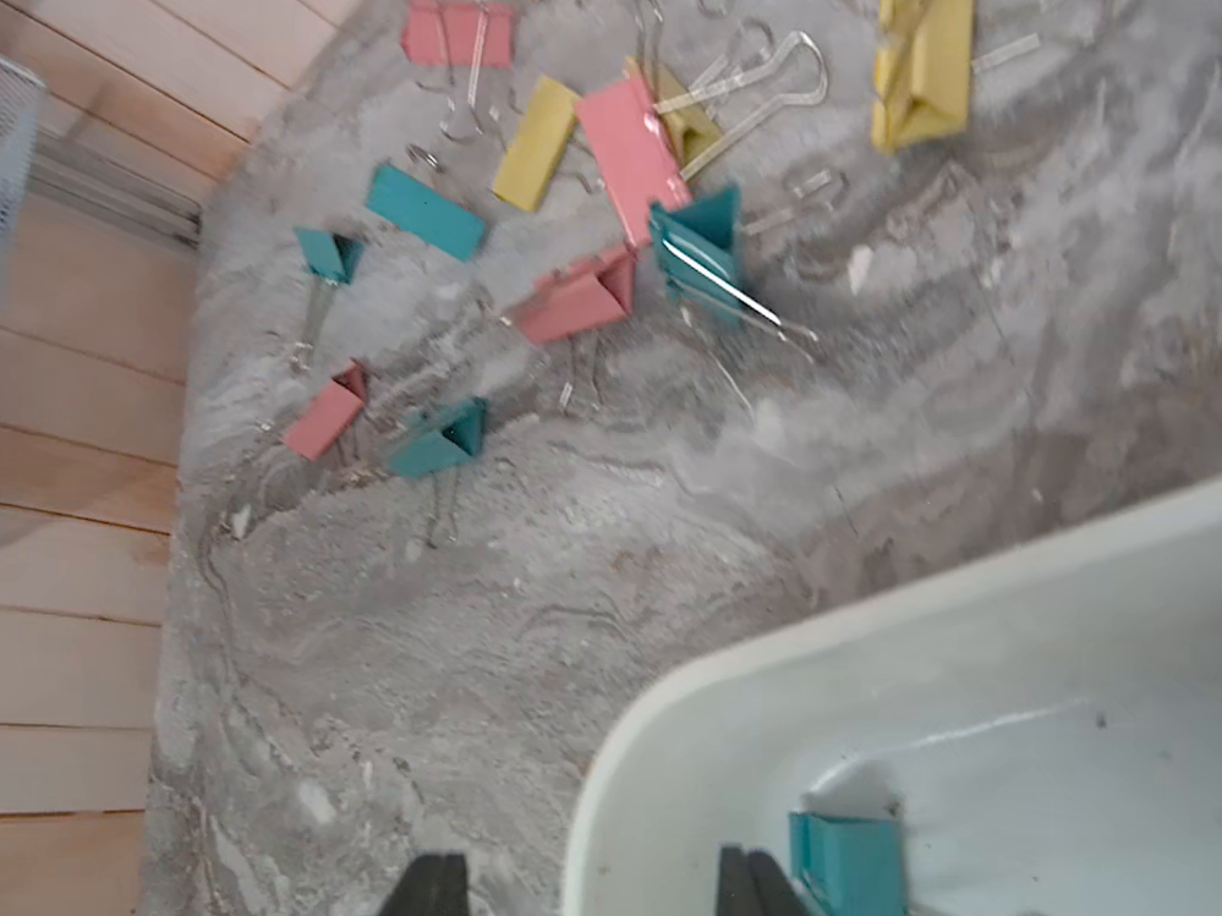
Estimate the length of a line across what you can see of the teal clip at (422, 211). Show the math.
Real size ≈ 5.8 cm
Edge pixels: (372, 182), (478, 244)
Apparent size = √((478 - 372)² + (244 - 182)²) = 123 px
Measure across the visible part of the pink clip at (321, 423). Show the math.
Real size ≈ 5.9 cm
Edge pixels: (297, 453), (364, 372)
Apparent size = √((364 - 297)² + (453 - 372)²) = 105 px
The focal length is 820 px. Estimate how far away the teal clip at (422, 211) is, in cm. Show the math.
Distance = focal length · real size / apparent size = 820 · 5.8 / 123 = 38.7 cm
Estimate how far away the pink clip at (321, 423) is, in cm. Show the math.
Distance = focal length · real size / apparent size = 820 · 5.9 / 105 = 46.1 cm
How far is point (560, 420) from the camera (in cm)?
31.9
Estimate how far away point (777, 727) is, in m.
0.186
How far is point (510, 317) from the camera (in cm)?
35.7
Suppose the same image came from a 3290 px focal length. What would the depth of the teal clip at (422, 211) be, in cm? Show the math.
Distance = focal length · real size / apparent size = 3290 · 5.8 / 123 = 155.1 cm
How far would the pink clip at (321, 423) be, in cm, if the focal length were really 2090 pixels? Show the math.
Distance = focal length · real size / apparent size = 2090 · 5.9 / 105 = 117.4 cm
